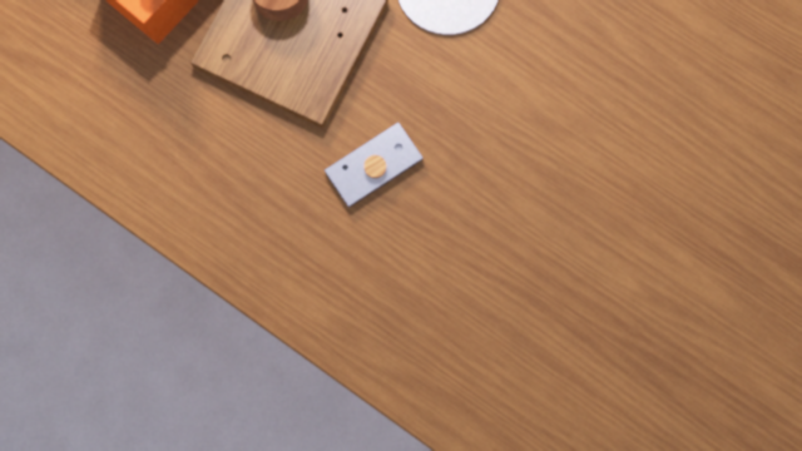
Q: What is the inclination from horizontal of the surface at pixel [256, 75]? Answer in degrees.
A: 0
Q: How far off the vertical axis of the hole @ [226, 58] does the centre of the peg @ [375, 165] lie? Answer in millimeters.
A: 154
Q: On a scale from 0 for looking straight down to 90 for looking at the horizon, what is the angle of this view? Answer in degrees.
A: 10
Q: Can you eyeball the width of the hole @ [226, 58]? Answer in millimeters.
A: 8
